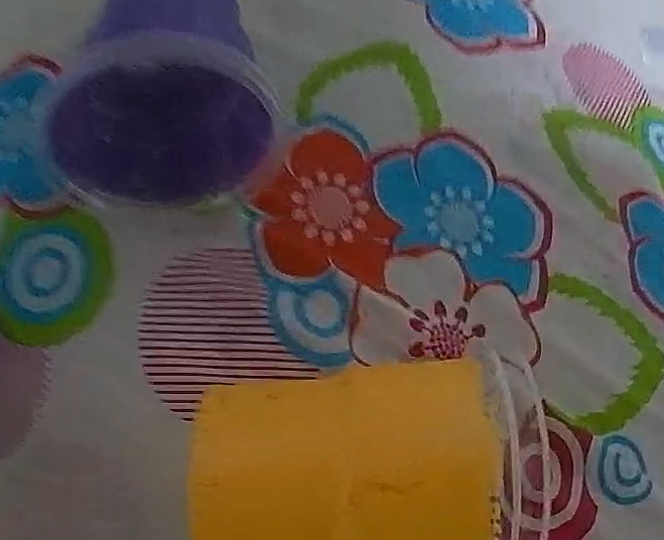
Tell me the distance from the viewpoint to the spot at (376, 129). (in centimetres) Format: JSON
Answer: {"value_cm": 24.8}
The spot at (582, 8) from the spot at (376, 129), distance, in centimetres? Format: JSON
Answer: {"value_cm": 17.2}
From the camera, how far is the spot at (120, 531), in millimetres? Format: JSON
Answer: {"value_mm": 171}
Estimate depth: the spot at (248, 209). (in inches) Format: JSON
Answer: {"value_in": 8.8}
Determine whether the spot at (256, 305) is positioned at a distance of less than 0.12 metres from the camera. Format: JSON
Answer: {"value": false}
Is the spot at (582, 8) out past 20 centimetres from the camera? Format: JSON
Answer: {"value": true}
